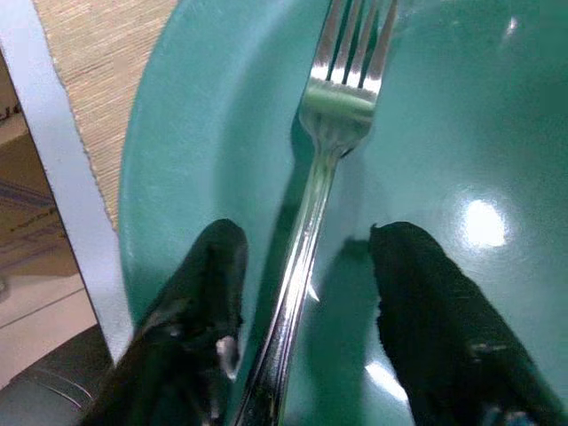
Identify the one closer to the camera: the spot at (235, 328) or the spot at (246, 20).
spot at (235, 328)
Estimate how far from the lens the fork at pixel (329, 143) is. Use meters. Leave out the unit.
0.108
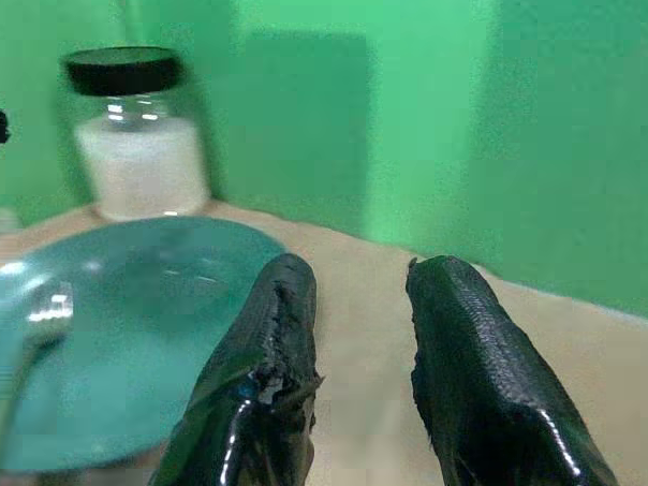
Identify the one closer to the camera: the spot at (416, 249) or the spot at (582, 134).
spot at (582, 134)
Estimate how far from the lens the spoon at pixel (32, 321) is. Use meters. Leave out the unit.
0.300
